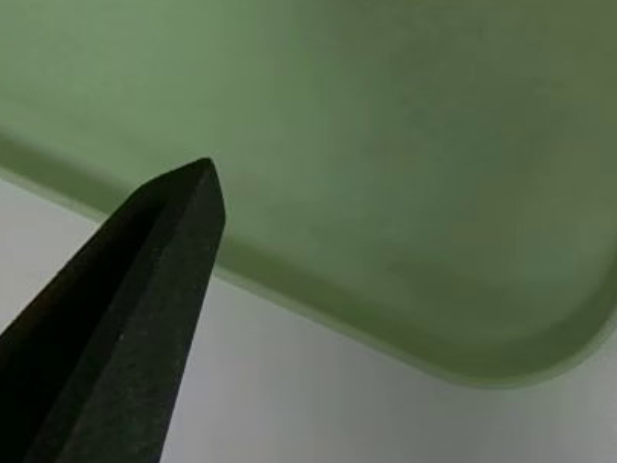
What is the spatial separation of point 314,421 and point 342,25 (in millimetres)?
99

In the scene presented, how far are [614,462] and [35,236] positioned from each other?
15.9 centimetres

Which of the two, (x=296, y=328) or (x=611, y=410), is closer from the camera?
(x=611, y=410)

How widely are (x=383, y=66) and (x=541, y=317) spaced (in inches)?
2.81

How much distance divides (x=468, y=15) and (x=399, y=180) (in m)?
0.042

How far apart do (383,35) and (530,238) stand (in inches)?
2.35

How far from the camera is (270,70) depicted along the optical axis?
247 mm

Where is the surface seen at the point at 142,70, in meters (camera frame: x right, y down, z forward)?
(-0.039, -0.040, 0.259)

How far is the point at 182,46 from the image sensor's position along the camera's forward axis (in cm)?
25.4

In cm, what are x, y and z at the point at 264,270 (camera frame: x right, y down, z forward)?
(-1.0, 1.0, 25.5)

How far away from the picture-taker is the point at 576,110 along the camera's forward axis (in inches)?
8.82

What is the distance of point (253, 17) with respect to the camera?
24.7 cm

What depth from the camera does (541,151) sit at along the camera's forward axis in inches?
8.97

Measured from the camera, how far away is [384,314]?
0.246 metres

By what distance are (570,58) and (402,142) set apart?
0.147ft

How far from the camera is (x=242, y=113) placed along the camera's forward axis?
25.1 cm

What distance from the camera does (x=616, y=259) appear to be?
22.5 cm

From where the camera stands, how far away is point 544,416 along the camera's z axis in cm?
23.7

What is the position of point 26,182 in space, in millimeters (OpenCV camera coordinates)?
(-69, -12, 267)
